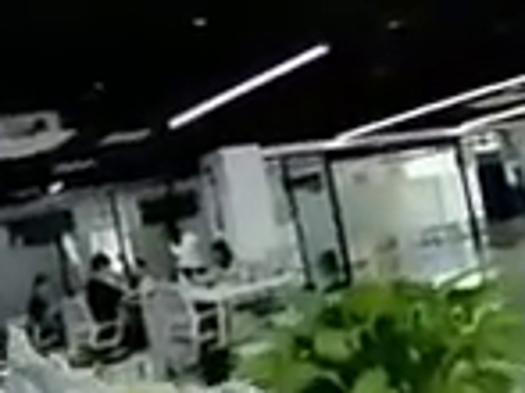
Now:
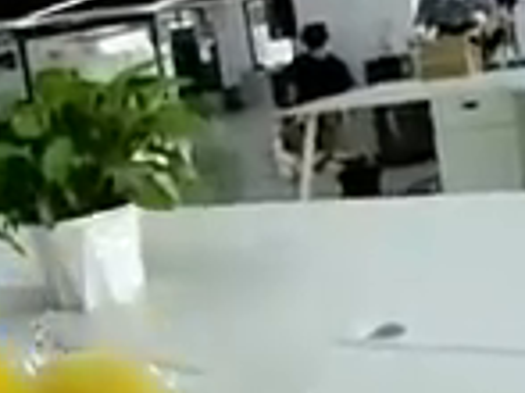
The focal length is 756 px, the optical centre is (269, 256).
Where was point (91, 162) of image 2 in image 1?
out of view
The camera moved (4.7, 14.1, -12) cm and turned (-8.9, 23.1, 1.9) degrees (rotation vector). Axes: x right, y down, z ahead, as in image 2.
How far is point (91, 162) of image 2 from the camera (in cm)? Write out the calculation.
Same point in image 1: out of view, so can't triangulate
Depth by eye: about 94.7 cm
